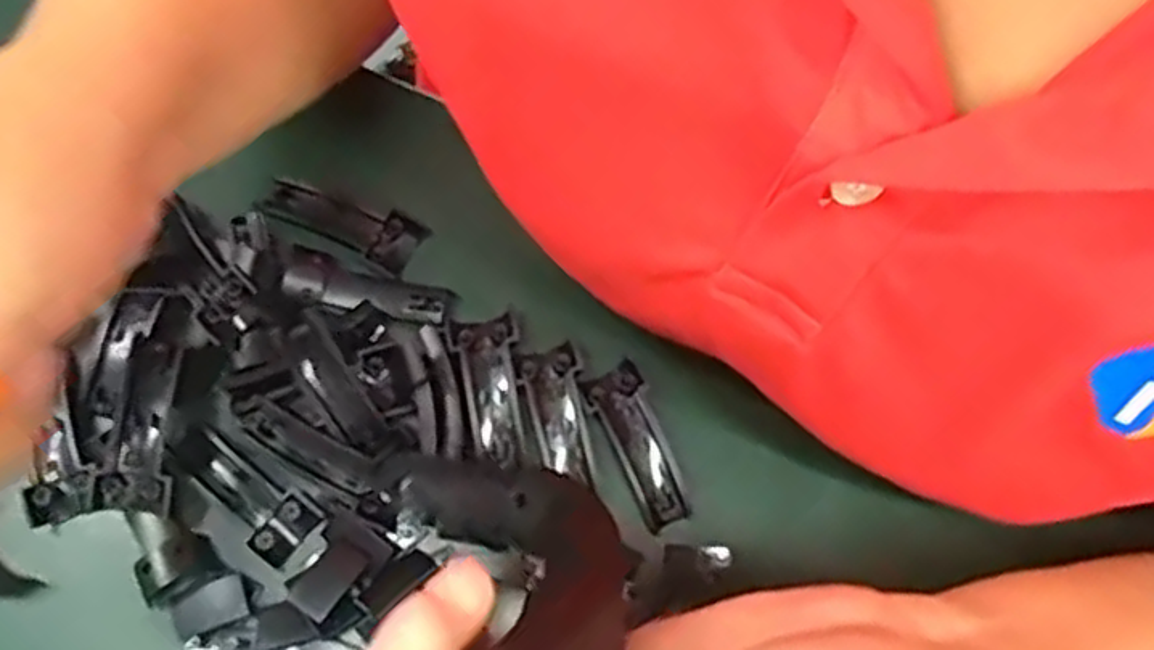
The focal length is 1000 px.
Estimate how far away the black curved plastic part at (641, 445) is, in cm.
35.9
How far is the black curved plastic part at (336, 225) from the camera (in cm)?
38.1
